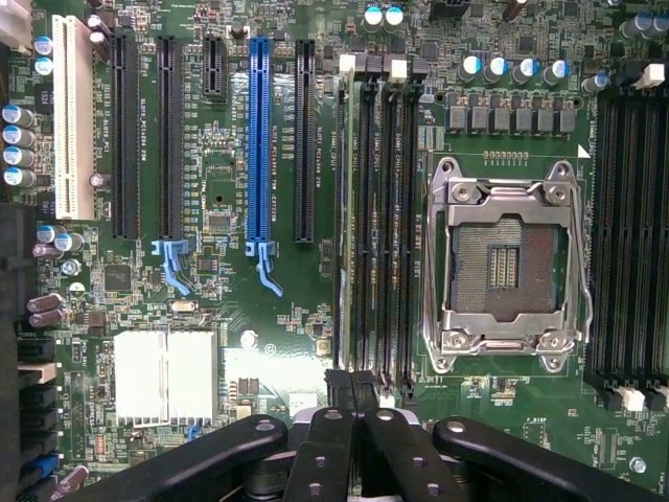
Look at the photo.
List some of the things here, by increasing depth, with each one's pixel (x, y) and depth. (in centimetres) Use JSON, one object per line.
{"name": "green motherboard", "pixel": [259, 226], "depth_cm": 18.6}
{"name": "silver CPU socket", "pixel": [505, 273], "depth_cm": 19.6}

